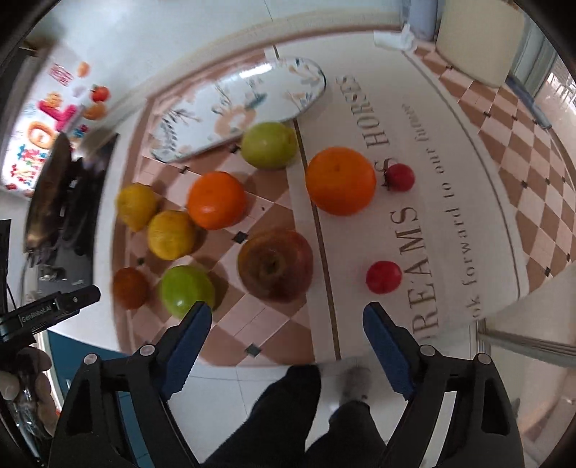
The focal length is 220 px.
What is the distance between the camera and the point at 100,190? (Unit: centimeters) 34.8 centimeters
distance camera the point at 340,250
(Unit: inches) 8.1 inches
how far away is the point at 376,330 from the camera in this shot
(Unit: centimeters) 9.0 centimeters
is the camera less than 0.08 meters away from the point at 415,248 no
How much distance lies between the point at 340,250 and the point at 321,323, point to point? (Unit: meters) 0.071 meters
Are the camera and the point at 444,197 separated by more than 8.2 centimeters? yes
